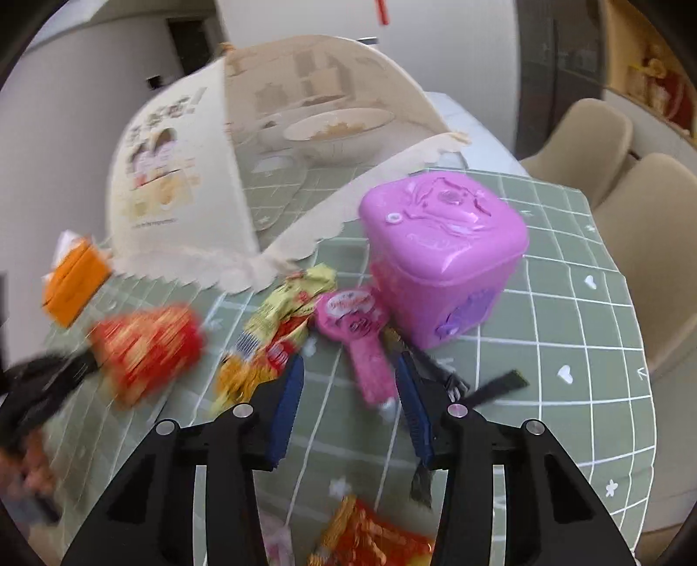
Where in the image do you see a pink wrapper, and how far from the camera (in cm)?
[362, 331], 18 cm
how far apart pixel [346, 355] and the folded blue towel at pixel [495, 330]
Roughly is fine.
I can't answer that: there isn't a folded blue towel in the photo.
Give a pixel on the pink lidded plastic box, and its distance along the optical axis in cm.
[444, 257], 11 cm
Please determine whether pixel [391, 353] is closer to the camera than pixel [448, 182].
no
